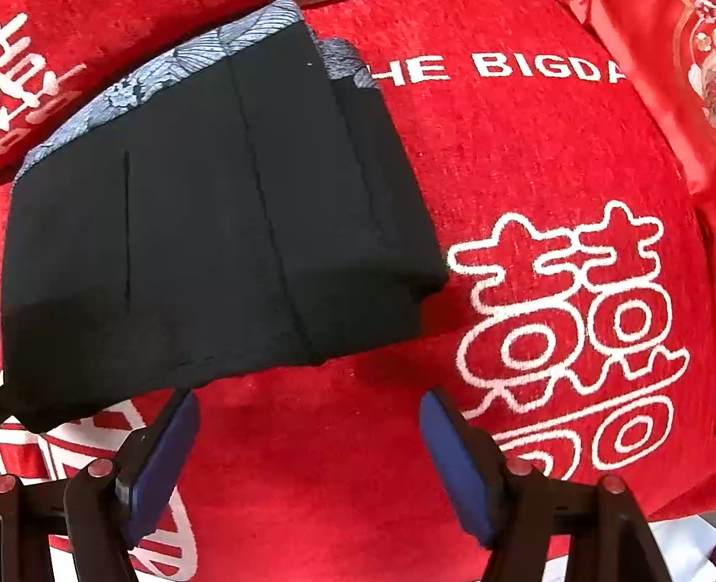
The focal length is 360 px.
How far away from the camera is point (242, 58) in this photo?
0.155 metres

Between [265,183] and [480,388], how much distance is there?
0.494 ft

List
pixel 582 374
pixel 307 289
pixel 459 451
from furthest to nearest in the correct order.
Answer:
pixel 582 374
pixel 307 289
pixel 459 451

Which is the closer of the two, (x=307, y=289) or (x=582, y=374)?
(x=307, y=289)

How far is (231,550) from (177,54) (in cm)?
32.8

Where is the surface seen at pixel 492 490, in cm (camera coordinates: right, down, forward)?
(3.1, 4.3, 6.8)

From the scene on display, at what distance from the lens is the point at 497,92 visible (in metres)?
0.213

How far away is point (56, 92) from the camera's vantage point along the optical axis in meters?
0.215

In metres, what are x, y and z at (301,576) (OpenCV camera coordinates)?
(-0.031, 0.194, 0.191)

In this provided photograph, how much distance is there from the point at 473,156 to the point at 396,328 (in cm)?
13.3

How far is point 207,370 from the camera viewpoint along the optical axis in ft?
0.444

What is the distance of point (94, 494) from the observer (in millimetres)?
54

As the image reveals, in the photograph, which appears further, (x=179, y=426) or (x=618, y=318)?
(x=618, y=318)

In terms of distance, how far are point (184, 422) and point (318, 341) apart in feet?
0.186

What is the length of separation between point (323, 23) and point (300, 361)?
269 mm

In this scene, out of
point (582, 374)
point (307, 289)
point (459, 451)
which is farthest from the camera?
point (582, 374)

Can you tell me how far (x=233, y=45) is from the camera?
0.509 feet

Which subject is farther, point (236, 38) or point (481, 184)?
point (481, 184)

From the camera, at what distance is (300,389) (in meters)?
0.198

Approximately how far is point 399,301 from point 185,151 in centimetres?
12.4

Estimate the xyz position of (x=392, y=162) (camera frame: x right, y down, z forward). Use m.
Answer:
(0.018, -0.061, 0.167)

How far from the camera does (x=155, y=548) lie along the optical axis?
205 mm

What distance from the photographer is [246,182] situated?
0.479ft
